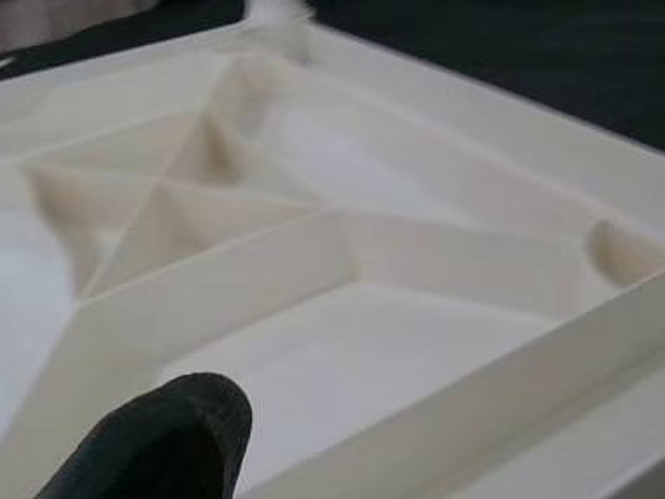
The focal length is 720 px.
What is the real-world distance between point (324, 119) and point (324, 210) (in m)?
0.147

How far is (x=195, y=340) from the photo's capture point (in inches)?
10.48

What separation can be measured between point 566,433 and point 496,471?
0.024 m

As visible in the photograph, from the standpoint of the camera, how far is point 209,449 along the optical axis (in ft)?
0.278

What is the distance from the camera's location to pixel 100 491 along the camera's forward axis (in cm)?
6.8

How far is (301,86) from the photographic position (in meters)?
0.463

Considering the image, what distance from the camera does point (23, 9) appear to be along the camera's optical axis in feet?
3.503

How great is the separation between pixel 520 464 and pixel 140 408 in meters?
0.134

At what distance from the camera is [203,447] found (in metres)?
0.084

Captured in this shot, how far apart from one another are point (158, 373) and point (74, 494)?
194 millimetres

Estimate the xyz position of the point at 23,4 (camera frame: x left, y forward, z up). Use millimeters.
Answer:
(416, 1066, 331)

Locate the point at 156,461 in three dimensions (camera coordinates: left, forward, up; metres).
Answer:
(0.018, 0.074, -0.022)

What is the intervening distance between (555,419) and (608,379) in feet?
0.074

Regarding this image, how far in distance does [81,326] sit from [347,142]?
19.8 cm

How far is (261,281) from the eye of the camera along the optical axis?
0.280m

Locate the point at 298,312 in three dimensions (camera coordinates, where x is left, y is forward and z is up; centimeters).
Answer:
(1.2, 27.7, -2.4)

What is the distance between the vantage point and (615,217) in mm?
266

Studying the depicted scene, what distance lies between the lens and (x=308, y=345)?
0.259 m
